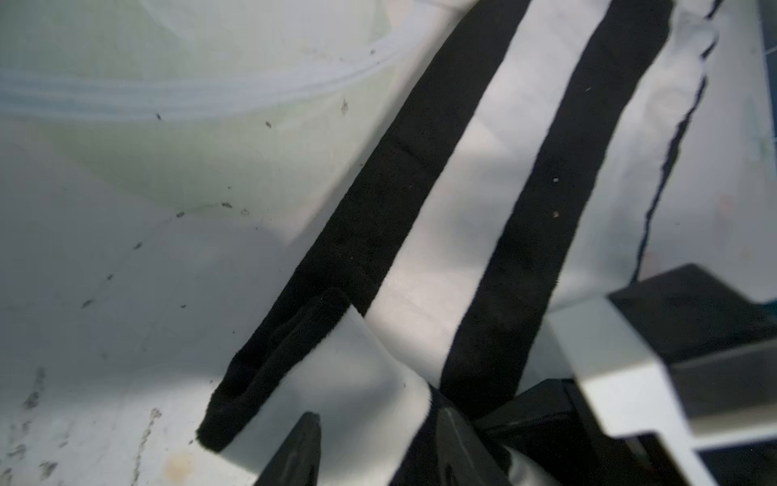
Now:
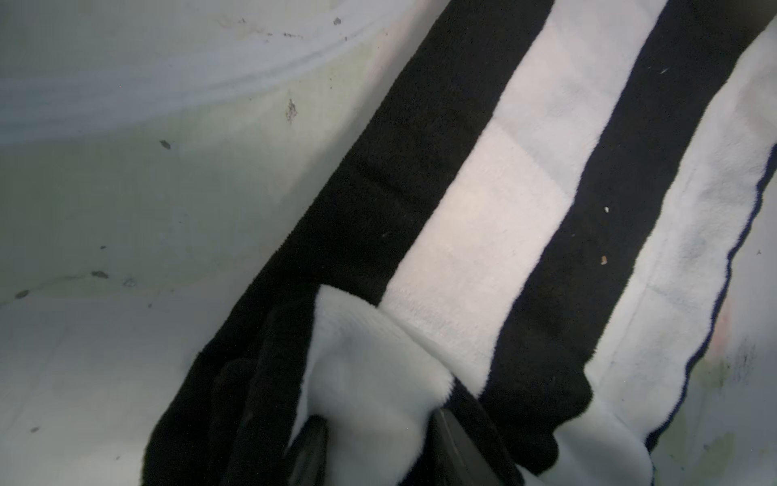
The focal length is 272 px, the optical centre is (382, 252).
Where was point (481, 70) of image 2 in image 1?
[466, 84]
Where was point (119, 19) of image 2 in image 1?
[243, 48]
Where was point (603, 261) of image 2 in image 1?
[556, 215]
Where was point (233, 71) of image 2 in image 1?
[309, 81]
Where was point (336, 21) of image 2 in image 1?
[372, 52]
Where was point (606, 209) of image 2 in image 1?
[555, 180]
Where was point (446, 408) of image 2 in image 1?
moved
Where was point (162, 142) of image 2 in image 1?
[266, 123]
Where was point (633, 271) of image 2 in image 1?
[581, 226]
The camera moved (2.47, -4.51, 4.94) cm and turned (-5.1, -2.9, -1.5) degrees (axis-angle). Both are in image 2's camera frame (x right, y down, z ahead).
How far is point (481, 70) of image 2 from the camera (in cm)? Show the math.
In image 1: (466, 84)
Lens distortion: small, but non-square pixels can throw off triangulation
Estimated depth ≈ 12.5 cm
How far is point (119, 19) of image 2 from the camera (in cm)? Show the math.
In image 1: (243, 48)
Lens distortion: small, but non-square pixels can throw off triangulation
Estimated depth ≈ 9.4 cm
